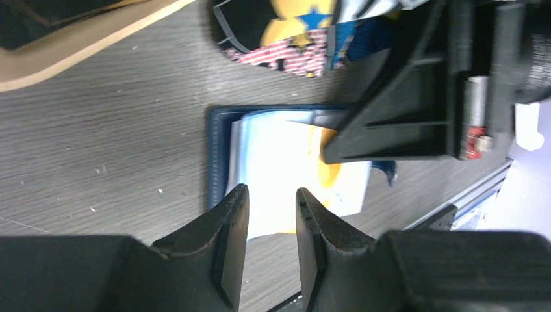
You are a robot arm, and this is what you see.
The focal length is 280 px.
nearer the camera? the spot at pixel (530, 207) or the spot at pixel (453, 49)
Answer:
The spot at pixel (453, 49) sits closer.
camera to the spot at pixel (518, 47) distance pls
Answer:
I'd say 143 millimeters.
The spot at pixel (357, 270) and the spot at pixel (317, 163): which one is nearer to the camera?
Answer:
The spot at pixel (357, 270) is the nearer one.
Which lies at a shorter distance from the camera: the spot at pixel (41, 101) or the spot at pixel (243, 82)?
Answer:
The spot at pixel (41, 101) sits closer.
What distance separates the spot at pixel (357, 270) from the spot at pixel (453, 49)?
Answer:
Just about 157 millimeters.
Now find how far the spot at pixel (530, 207) is from the spot at pixel (41, 101).
Answer:
Just about 750 millimeters.
